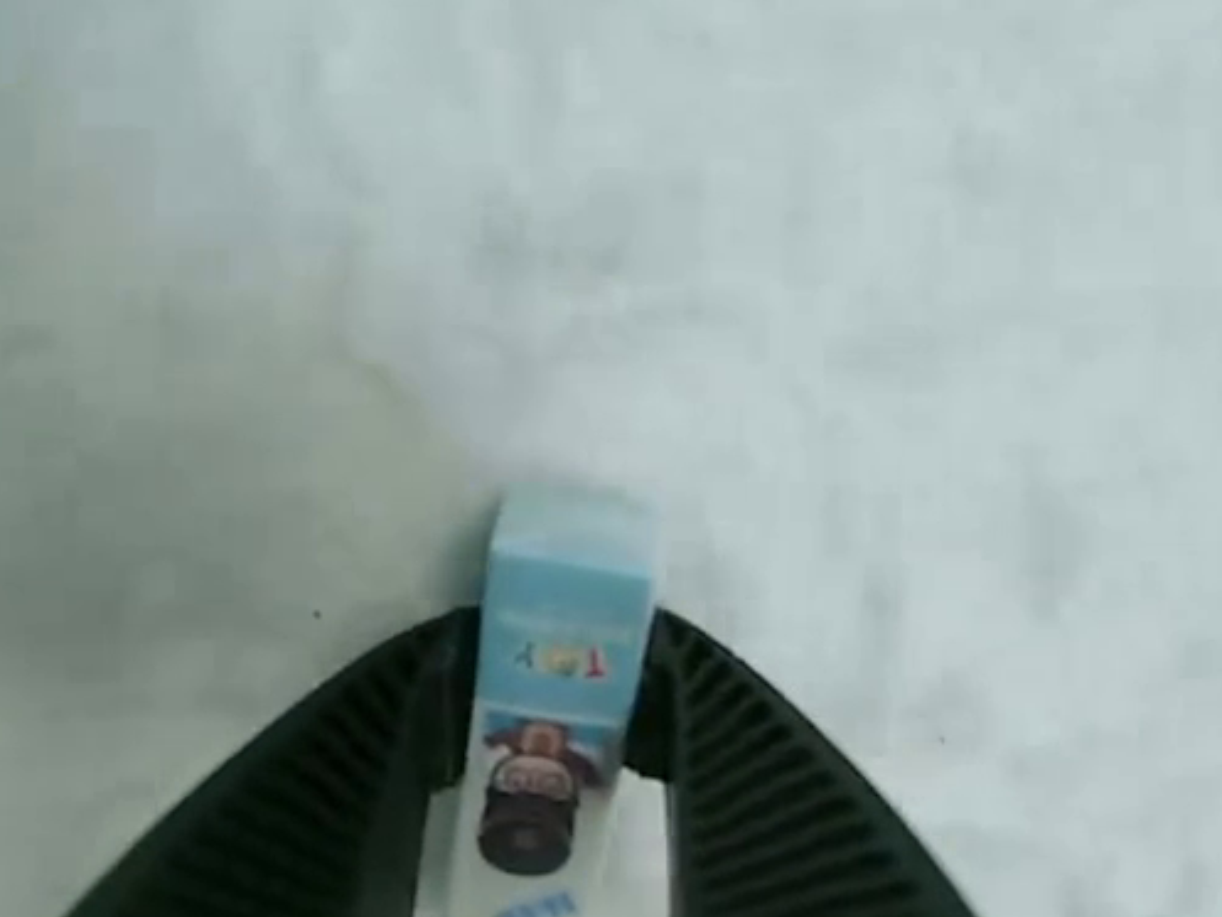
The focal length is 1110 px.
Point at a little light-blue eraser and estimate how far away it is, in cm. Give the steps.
Pixel: (554, 569)
Edge pixels: (469, 764), (613, 784)
Span in pixels = √((613 − 469)² + (784 − 764)²) = 145 px
Physical span ≈ 1.7 cm
Depth = focal length × physical span ÷ span in pixels = 1110 × 1.7 ÷ 145 = 13.0 cm
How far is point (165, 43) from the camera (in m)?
0.12
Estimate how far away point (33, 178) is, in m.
0.13
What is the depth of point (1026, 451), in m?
0.14
